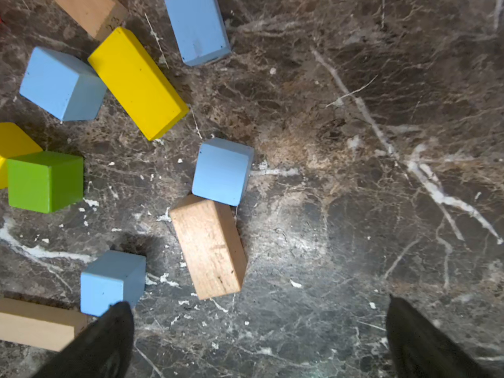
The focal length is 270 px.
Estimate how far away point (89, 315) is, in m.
0.221
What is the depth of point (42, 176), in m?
0.168
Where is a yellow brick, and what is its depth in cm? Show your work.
Pixel: (134, 78)
Edge pixels: (117, 99), (158, 68)
Size in pixels = sqrt((158 - 117)^2 + (99 - 68)^2) = 51 px
Physical size: about 3.2 cm
Depth = focal length * physical size / size in pixels = 270 * 3.2 / 51 = 16.9 cm
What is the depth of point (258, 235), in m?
0.194
